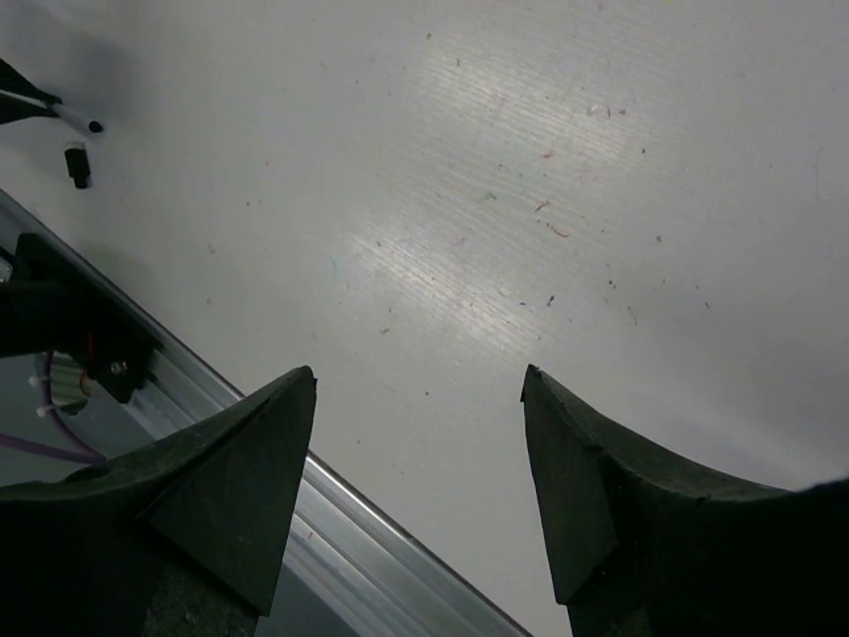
At which pixel can you see a metal rail, and how far away, in centimetres?
=> (x=358, y=551), 36.4cm
